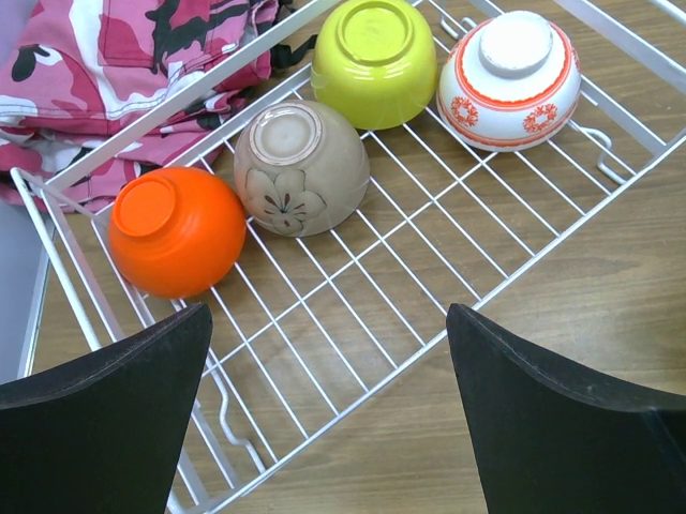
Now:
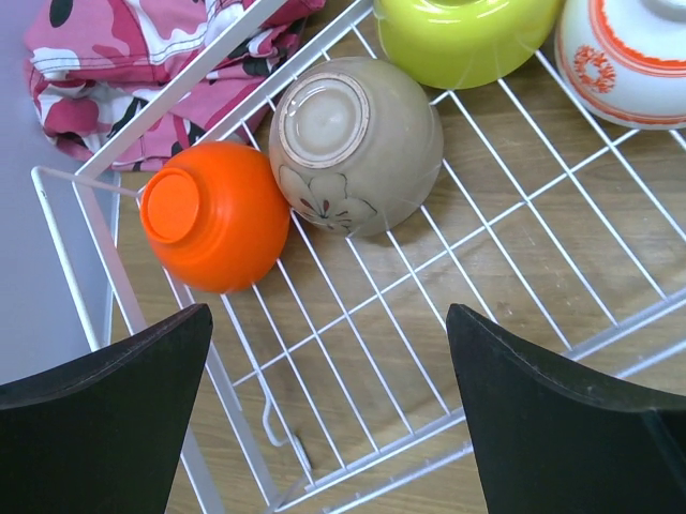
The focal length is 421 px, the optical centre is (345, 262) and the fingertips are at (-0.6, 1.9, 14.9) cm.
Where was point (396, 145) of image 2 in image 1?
[340, 154]
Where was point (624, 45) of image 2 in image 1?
[479, 93]
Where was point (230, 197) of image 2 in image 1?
[200, 202]
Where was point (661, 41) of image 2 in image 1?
[500, 90]
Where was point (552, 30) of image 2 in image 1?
[434, 95]
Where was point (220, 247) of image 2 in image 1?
[187, 243]
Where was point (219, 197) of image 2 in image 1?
[190, 200]
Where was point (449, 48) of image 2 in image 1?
[370, 95]
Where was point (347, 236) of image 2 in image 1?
[299, 235]
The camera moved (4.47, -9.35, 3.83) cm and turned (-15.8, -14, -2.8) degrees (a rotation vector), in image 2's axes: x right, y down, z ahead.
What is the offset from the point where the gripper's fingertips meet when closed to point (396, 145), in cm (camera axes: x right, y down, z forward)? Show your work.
In image 1: (340, 154)
Lens distortion: small
Without the rotation = (340, 154) rotated by (15.8, 14, 2.8) degrees = (461, 13)
Parallax in y = 13 - 145 = -132 px
Pixels from centre = 13 - 262 = -249 px
Depth = (focal length * move down - pixels from centre * move ahead) / parallax = (421 * (-9.35) - (-249) * 3.83) / (-132) = (-3936.35 - (-953.67)) / (-132) = -2982.68 / (-132) = 22.6 cm
Right of the camera = (x - centre x) * depth / focal length = (396 - 345) * 22.6 / 421 = 2.7 cm
Down from the camera = (y - centre y) * depth / focal length = (145 - 262) * 22.6 / 421 = -6.3 cm
Offset = (right, down, depth) - fingertips = (2.7, -6.3, 22.6) - (-0.6, 1.9, 14.9) = (3.3, -8.2, 7.7) cm
Is that point where the fingertips would close? no
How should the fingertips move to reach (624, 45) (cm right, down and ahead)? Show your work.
In image 1: (479, 93)
Lens distortion: small
Without the rotation = (479, 93) rotated by (15.8, 14, 2.8) degrees = (660, -89)
Parallax in y = -89 - 45 = -134 px
Pixels from centre = -89 - 262 = -351 px
Depth = (focal length * move down - pixels from centre * move ahead) / parallax = (421 * (-9.35) - (-351) * 3.83) / (-134) = (-3936.35 - (-1344.33)) / (-134) = -2592.02 / (-134) = 19.3 cm
Right of the camera ~ 12.9 cm
Down from the camera ~ -10.0 cm
Offset = (right, down, depth) - fingertips = (12.9, -10.0, 19.3) - (-0.6, 1.9, 14.9) = (13.5, -11.9, 4.4) cm
Is that point where the fingertips would close? no
